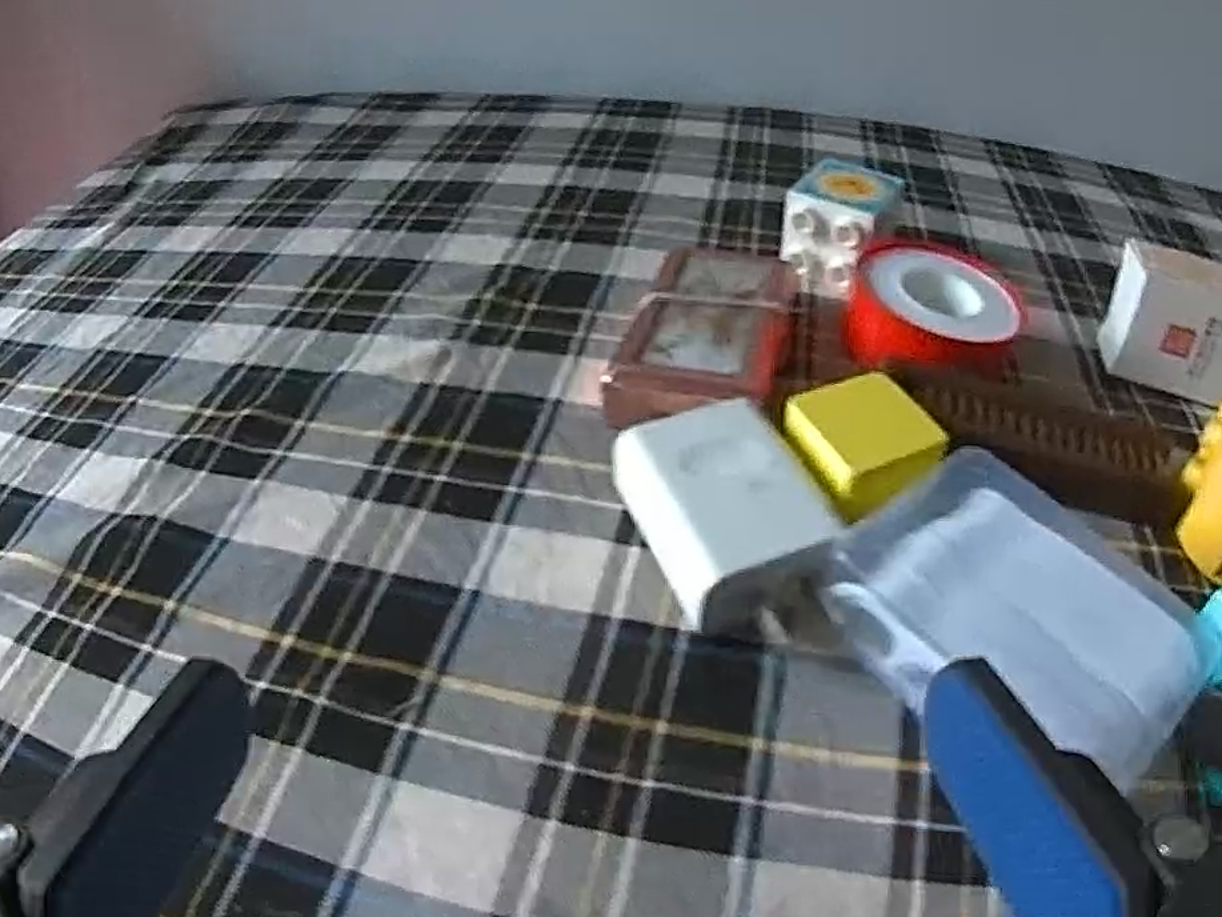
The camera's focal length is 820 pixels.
(1) Would the centre of the photo get closer to the red tape roll at (922, 301) if the red tape roll at (922, 301) were nudged slightly leftward?
Solution: Yes
(2) Would the red tape roll at (922, 301) have to shift left in the image to move horizontally toward the white block at (729, 512)?
Solution: Yes
(3) Which half of the picture (right or left) would you mask so that the white carton at (1189, 325) stays visible?
Solution: Left
